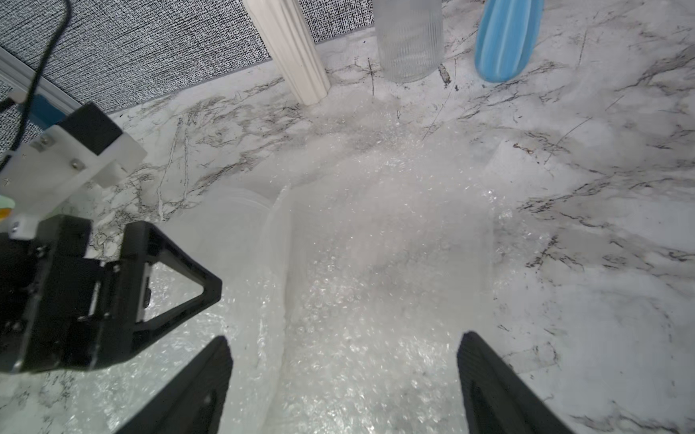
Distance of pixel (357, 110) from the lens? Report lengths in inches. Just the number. 15.4
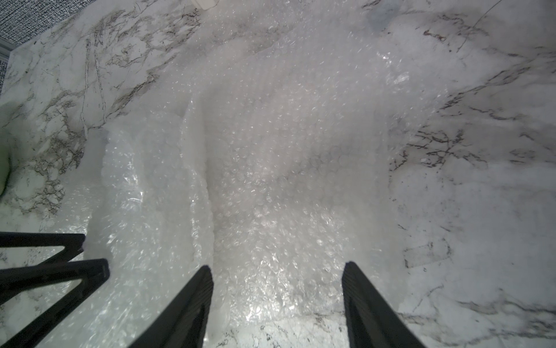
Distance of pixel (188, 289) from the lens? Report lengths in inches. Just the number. 3.1
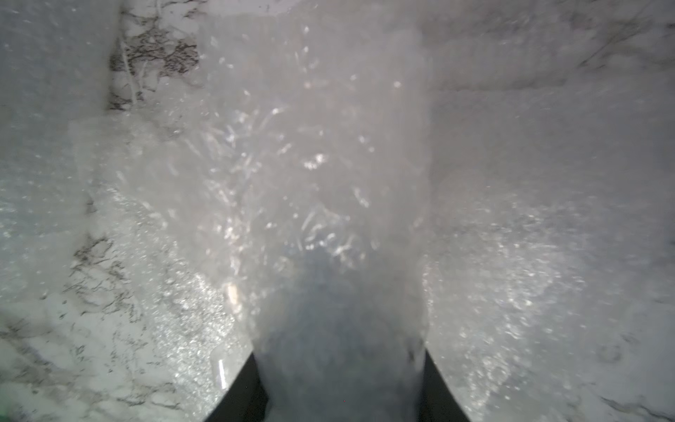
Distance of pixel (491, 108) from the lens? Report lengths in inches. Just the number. 7.5
